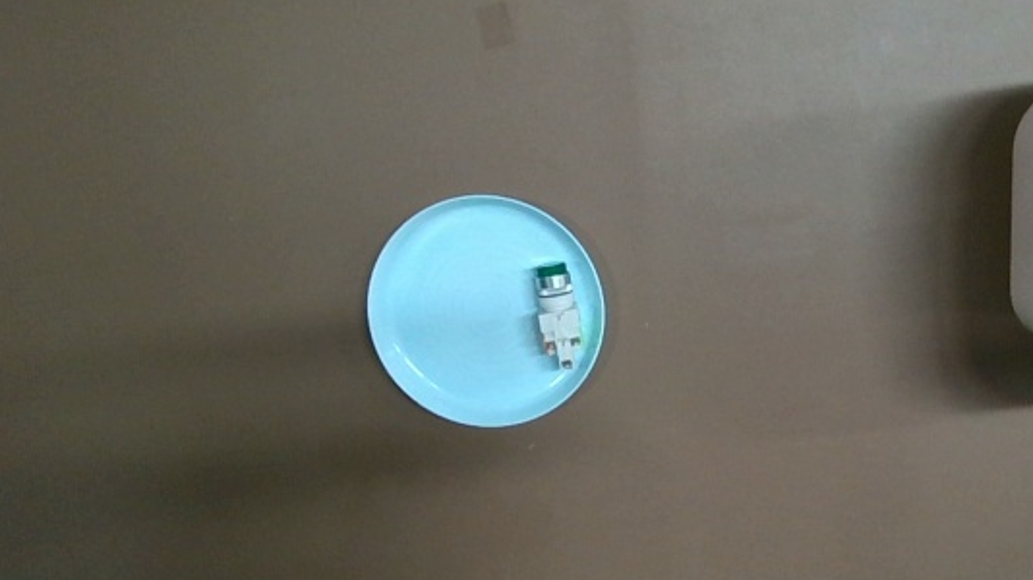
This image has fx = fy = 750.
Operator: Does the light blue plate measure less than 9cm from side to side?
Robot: no
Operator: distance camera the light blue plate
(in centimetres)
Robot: 59.6
